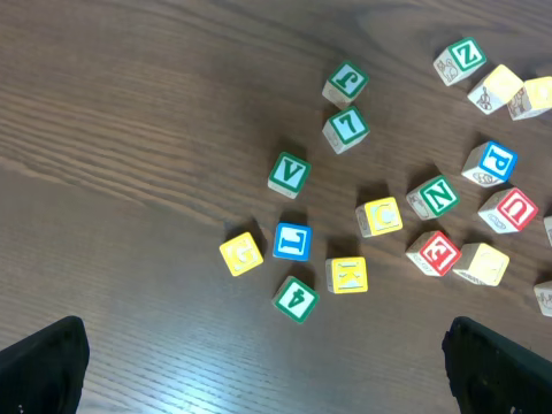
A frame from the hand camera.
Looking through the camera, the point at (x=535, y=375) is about 2.6 inches away.
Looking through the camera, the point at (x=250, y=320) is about 13.7 inches away.
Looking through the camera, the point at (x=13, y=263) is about 13.5 inches away.
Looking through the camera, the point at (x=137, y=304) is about 13.6 inches away.
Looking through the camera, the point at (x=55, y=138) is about 14.3 inches away.
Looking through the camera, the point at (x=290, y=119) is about 15.0 inches away.
